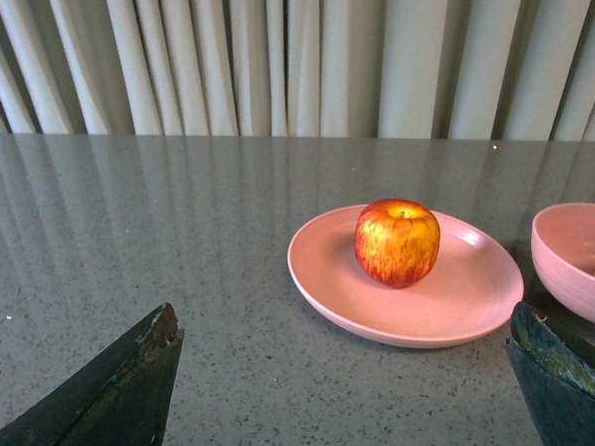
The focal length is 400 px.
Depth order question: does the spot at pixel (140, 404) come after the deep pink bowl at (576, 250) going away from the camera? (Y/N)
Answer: N.
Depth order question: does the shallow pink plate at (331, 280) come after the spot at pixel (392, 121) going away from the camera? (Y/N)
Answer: N.
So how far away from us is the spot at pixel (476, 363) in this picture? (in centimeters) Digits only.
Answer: 27.3
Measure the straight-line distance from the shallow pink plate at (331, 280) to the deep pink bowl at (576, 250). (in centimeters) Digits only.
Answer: 22.7
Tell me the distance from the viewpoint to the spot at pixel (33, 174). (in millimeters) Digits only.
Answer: 565
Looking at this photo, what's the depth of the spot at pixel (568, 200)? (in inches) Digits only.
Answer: 20.0
